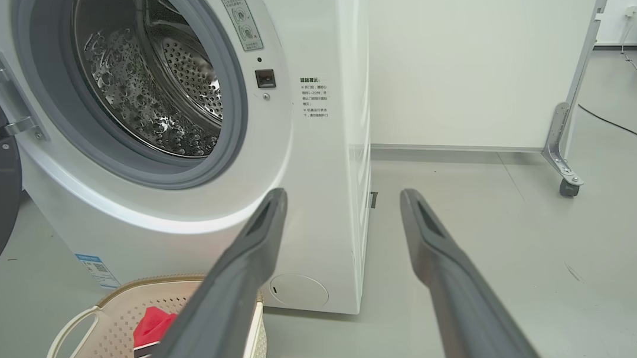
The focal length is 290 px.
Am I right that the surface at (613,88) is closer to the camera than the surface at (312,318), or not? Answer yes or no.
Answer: no
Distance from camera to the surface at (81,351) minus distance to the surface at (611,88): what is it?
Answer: Around -1.116 m, I think.
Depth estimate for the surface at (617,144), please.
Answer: The surface at (617,144) sits about 1.014 m away.
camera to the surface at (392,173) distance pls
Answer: About 0.996 m from the camera.
